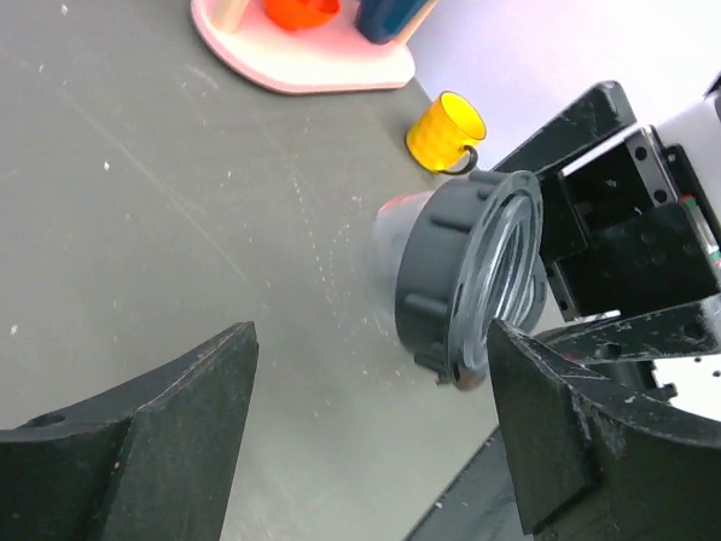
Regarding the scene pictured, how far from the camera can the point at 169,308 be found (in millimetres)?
376

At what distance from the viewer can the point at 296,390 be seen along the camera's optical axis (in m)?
0.407

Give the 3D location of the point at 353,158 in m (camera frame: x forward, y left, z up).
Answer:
(0.615, 0.009, 0.145)

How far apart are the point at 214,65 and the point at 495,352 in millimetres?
524

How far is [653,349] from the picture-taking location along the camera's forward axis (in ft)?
0.628

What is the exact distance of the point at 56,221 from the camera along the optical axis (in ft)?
1.172

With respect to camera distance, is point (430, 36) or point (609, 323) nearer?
point (609, 323)

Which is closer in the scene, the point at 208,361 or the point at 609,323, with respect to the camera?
the point at 208,361

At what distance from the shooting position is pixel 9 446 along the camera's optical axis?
0.050 metres

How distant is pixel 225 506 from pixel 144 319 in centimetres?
27.3

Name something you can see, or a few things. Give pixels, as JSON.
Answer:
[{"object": "dark-grey ring nut", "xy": [464, 278]}]

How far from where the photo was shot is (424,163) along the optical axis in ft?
2.289

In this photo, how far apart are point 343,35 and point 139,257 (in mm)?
491

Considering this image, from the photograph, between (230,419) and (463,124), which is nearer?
(230,419)

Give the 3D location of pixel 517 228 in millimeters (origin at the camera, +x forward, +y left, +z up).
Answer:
(186, -62, 16)

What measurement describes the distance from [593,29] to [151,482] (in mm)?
807

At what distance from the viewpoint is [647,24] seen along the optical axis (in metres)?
0.637

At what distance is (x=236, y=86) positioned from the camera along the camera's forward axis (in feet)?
1.799
